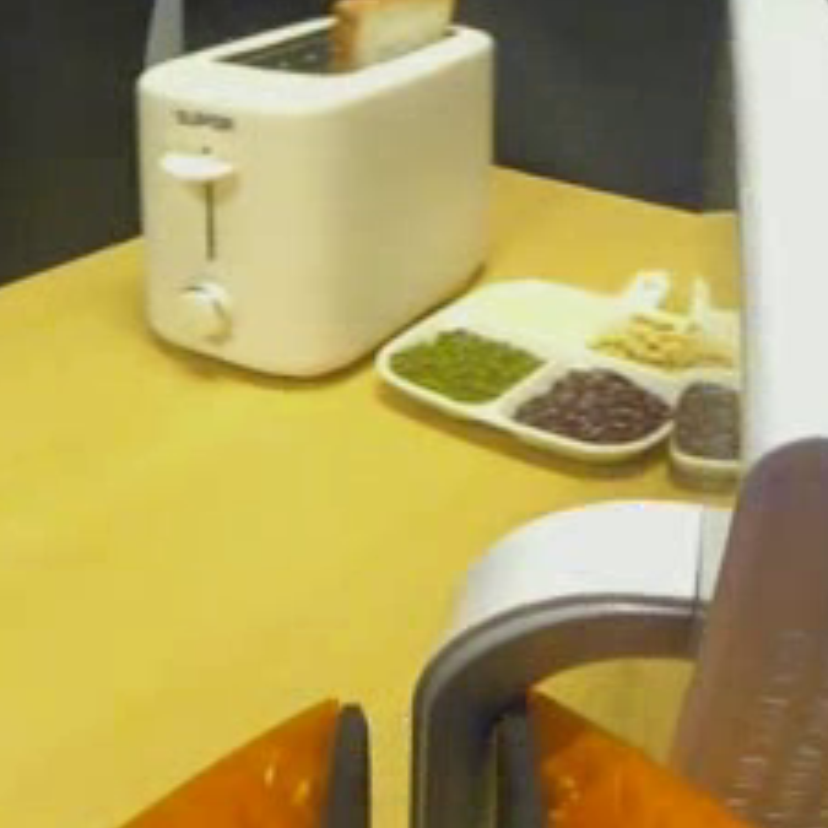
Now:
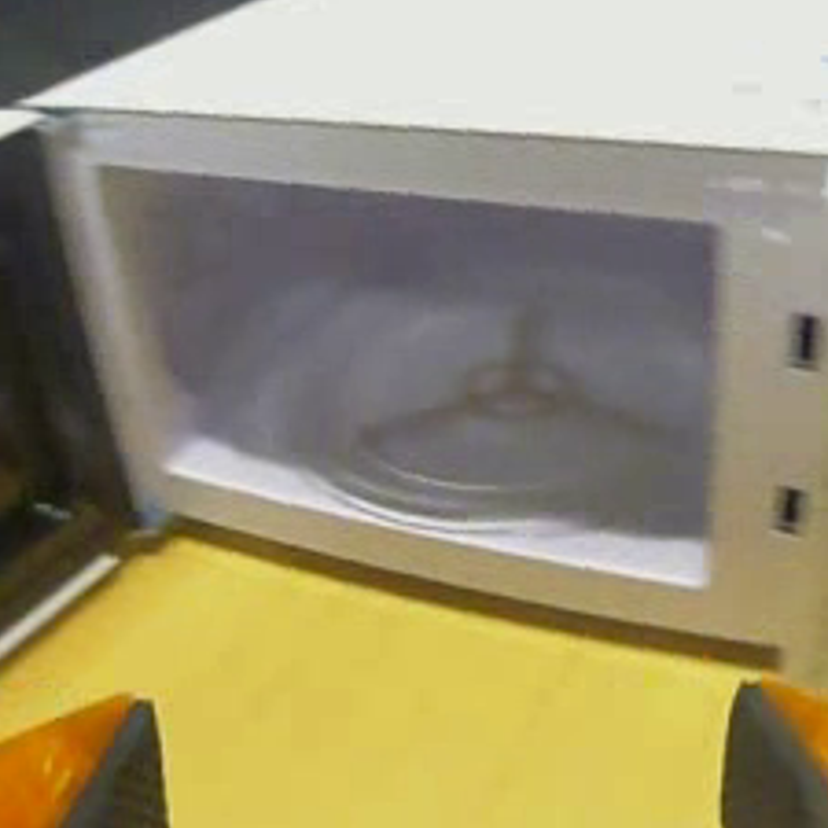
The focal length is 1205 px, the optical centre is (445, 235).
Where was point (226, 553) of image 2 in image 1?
hidden
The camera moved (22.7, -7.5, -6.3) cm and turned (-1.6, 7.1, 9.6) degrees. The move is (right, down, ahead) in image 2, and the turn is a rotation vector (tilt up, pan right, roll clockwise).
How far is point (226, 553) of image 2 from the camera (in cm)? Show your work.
In image 1: hidden, so can't triangulate
Estimated depth ≈ 56.9 cm
